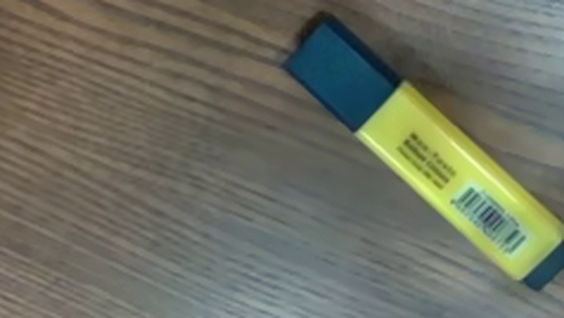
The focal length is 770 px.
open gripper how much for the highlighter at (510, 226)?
1.0 in
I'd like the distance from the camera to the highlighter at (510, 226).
10.0 in
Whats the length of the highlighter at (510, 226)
4.5 in
